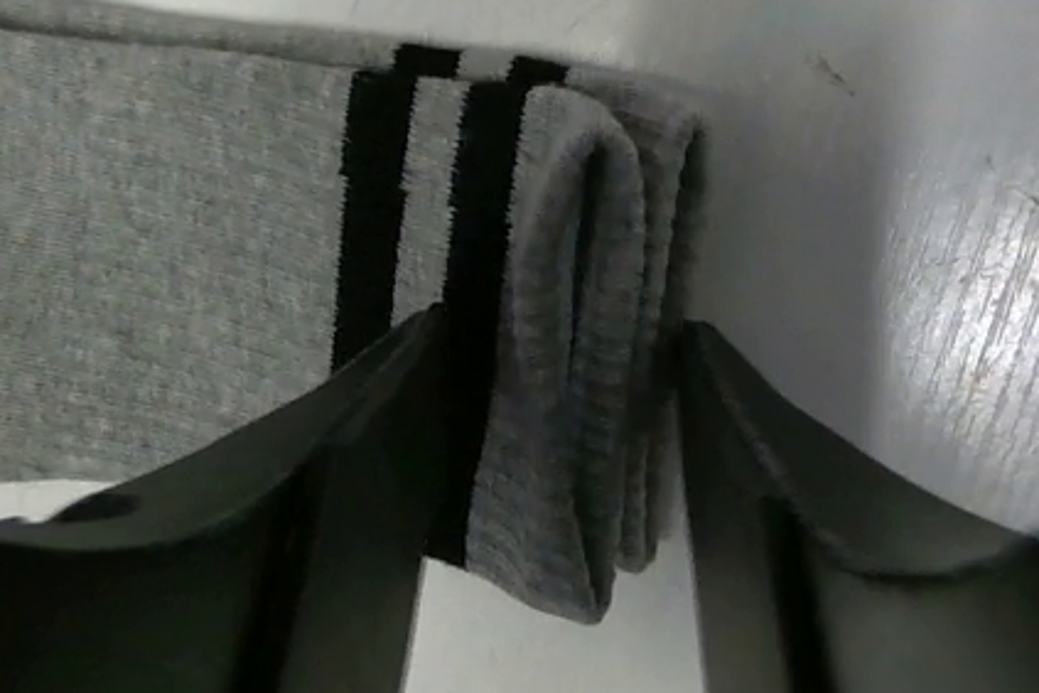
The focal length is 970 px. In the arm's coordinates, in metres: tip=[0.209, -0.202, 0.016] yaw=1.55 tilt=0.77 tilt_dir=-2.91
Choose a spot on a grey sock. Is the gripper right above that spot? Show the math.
Grey sock: pixel (116, 229)
Spot straight below the gripper: (562, 339)
Gap right in the image ~ -0.079 m
Gap up in the image ~ 0.014 m
Image right, in the arm's axes = (cos(yaw), sin(yaw)) = (cos(1.55), sin(1.55)) = (0.021, 1.000)
Image up, in the arm's axes = (-sin(yaw), cos(yaw)) = (-1.000, 0.021)
Move = gap right * image right + gap up * image up = -0.079 * (0.021, 1.000) + 0.014 * (-1.000, 0.021) = (-0.016, -0.079) m
Goal = tip + move = (0.209, -0.202) + (-0.016, -0.079) = (0.193, -0.281) m
Length of the move = sqrt((-0.016)**2 + (-0.079)**2) = 0.081 m
Lined up (within 0.02 m)? 0.081 >= 0.02, so no
